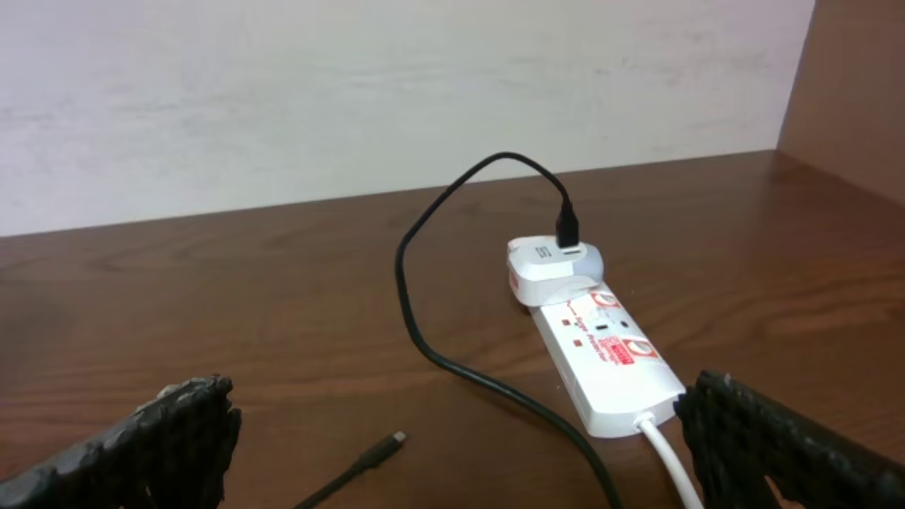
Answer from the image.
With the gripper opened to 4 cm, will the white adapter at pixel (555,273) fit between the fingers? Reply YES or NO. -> NO.
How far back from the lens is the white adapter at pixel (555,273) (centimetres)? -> 34.0 cm or so.
